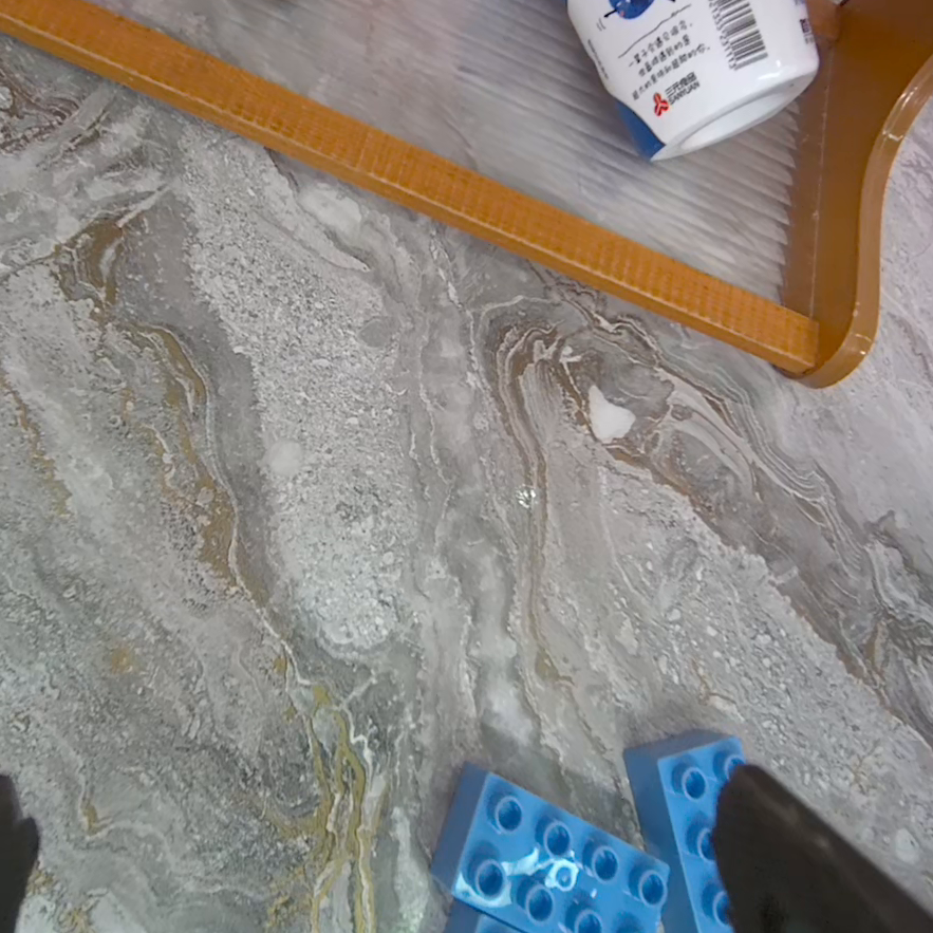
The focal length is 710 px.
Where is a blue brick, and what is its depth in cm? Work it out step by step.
Location: (520, 862)
Edges: (447, 822), (656, 928)
Size in pixels = √((656 - 447)² + (928 - 822)²) = 234 px
Physical size ≈ 6.7 cm
Distance = focal length × physical size / size in pixels = 710 × 6.7 / 234 = 20.3 cm
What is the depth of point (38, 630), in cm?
20.5
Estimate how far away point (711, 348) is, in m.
0.297
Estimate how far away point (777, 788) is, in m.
0.086
